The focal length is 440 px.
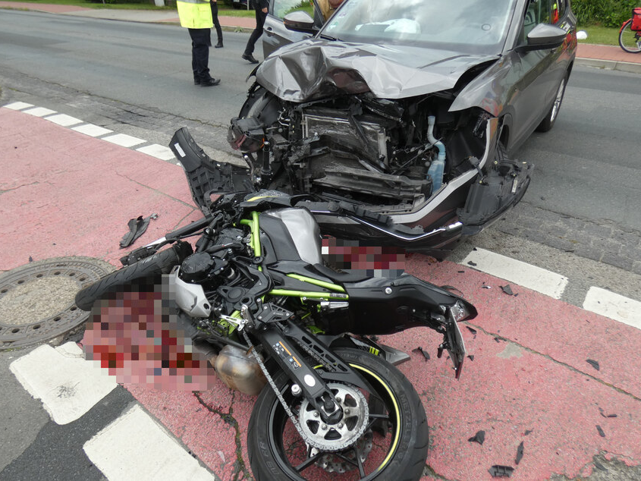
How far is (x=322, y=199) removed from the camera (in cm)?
356

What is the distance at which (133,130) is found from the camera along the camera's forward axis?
283 inches

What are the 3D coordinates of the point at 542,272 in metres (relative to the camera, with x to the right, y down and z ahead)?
(1.88, 0.27, 3.72)

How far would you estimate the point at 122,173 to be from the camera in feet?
18.9

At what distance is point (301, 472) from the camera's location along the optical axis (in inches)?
85.6

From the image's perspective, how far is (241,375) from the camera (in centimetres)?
234

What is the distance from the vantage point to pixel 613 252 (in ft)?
13.0

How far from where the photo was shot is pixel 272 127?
409cm

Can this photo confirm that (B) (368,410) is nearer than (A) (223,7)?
Yes

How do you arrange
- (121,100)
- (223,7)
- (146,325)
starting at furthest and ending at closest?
(223,7), (121,100), (146,325)

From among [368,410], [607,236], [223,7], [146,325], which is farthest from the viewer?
[223,7]

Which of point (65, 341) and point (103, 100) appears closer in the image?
point (65, 341)

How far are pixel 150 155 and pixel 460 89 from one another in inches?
176

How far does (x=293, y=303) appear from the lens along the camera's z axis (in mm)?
2311

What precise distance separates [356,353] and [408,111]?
214 centimetres

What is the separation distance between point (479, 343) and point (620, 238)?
218cm

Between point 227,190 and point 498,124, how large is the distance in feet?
8.37

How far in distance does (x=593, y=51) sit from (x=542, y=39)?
401 inches

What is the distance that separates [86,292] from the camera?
112 inches

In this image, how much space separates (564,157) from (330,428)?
17.3 feet

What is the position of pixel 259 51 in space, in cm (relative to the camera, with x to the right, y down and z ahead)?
(-188, -576, 1346)

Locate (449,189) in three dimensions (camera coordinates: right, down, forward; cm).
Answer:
(95, -38, 323)

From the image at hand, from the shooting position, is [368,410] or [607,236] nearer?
[368,410]
